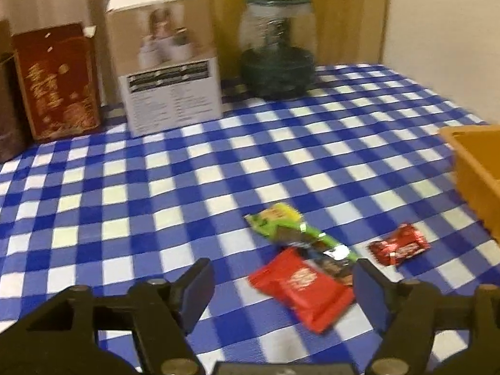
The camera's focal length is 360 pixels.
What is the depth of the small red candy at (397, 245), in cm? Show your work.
Real size ≈ 2.8 cm
Endpoints: (390, 233), (406, 260)
Size in pixels = √((406 − 390)² + (260 − 233)²) = 31 px
Distance from the camera = focal length × real size / size in pixels = 360 × 2.8 / 31 = 32.5 cm
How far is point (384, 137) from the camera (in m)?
0.478
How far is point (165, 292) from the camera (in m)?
0.097
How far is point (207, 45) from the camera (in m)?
0.441
